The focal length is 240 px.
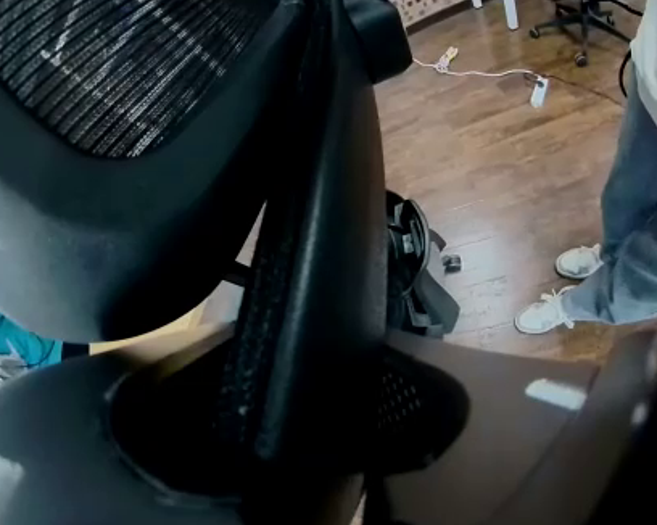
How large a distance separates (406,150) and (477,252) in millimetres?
679

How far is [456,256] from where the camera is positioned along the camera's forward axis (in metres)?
0.999

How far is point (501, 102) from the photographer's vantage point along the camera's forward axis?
1017mm

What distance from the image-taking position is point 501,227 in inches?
36.66

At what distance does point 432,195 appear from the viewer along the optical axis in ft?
3.692

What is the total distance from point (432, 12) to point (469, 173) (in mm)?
1634

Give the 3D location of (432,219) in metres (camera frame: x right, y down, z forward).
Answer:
(0.485, -0.182, 1.100)

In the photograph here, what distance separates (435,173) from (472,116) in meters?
0.408

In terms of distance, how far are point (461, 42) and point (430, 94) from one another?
1.948 feet

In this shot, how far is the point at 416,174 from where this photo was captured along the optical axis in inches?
47.10

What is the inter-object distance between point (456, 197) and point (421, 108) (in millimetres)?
664

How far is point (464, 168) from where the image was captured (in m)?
1.068

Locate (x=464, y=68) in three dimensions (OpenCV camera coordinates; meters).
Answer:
(0.941, -1.171, 1.174)

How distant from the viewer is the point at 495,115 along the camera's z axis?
1.028 meters

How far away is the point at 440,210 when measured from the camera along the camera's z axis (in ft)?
3.571

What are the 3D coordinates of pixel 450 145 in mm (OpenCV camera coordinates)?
(658, -575, 1132)

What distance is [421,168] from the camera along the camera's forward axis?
1191 millimetres

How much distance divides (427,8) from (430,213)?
1.839m
